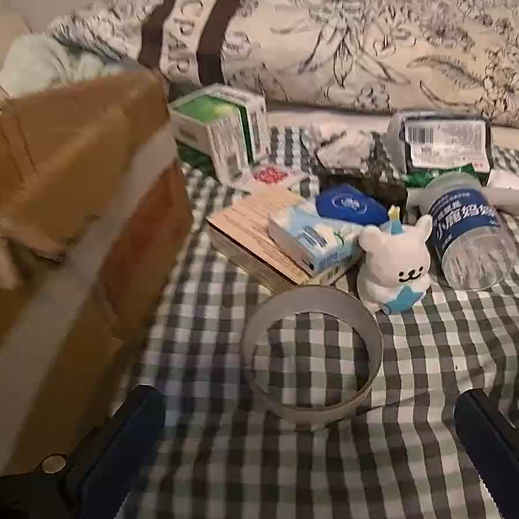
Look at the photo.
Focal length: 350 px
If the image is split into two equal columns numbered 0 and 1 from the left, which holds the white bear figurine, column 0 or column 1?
Column 1
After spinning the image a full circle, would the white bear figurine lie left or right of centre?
Right
